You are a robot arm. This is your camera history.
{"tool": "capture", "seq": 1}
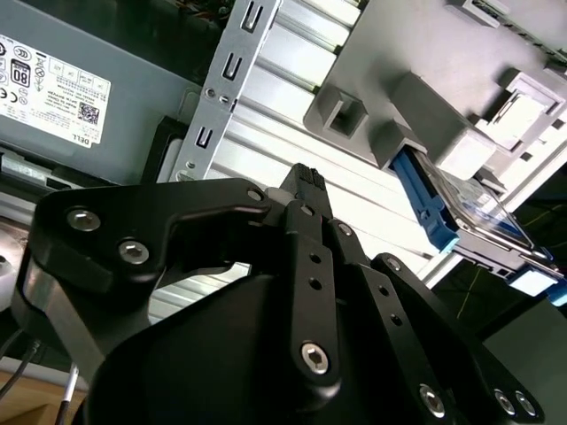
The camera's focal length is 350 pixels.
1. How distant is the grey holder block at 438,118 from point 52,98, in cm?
23.1cm
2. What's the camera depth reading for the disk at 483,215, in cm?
26.2cm
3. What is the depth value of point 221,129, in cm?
17.2cm
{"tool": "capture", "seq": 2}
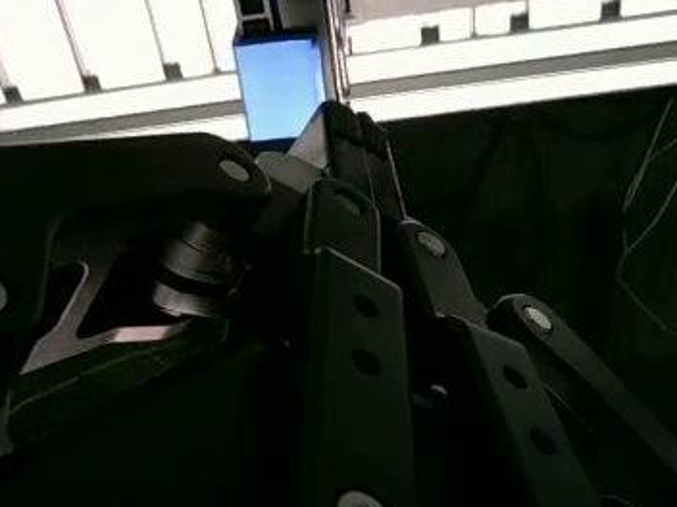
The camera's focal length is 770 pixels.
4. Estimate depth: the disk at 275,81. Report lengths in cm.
18.0cm
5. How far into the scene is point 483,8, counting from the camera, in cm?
33.1cm
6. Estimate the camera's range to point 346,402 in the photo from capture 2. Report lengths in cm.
7.8cm
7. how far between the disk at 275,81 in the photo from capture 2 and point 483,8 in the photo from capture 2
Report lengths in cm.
18.2cm
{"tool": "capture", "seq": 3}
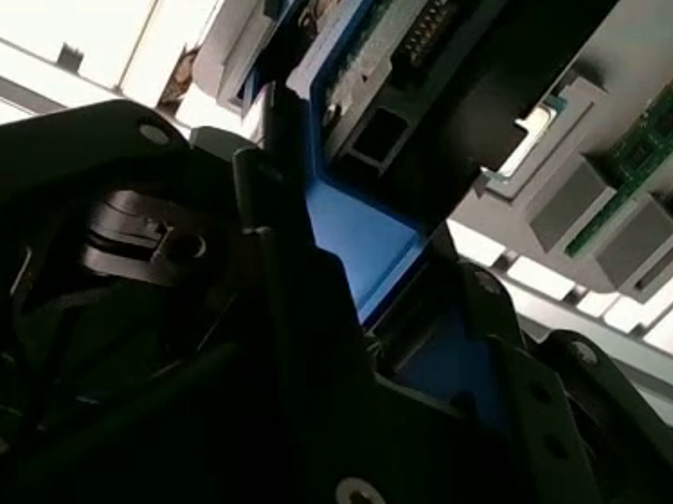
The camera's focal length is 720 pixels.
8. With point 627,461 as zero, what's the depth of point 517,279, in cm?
21.6cm
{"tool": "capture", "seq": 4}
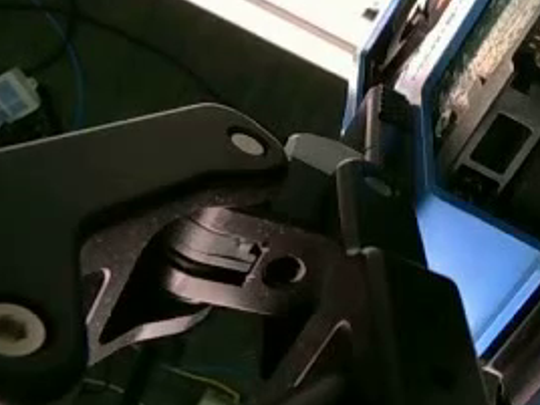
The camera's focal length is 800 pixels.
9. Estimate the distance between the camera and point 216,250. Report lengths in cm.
11.0cm
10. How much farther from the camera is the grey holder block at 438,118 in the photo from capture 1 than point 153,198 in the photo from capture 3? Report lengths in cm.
13.0cm
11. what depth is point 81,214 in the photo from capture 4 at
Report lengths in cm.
8.7cm
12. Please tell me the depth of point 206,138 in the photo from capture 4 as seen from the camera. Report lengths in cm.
10.9cm
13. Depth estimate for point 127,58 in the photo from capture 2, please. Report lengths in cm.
34.1cm
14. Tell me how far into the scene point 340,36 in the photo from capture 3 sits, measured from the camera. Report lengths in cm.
13.7cm
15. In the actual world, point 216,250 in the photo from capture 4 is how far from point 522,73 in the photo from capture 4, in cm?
5.8cm
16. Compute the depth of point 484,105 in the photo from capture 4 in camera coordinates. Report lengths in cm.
13.2cm
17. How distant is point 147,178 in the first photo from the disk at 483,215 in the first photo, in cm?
23.7cm
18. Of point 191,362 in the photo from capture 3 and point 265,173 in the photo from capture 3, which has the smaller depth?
point 191,362 in the photo from capture 3
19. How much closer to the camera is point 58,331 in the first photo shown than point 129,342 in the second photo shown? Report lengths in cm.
3.2cm
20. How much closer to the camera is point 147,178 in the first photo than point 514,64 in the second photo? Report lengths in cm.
16.0cm
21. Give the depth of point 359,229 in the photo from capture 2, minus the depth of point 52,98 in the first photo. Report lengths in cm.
-6.2cm
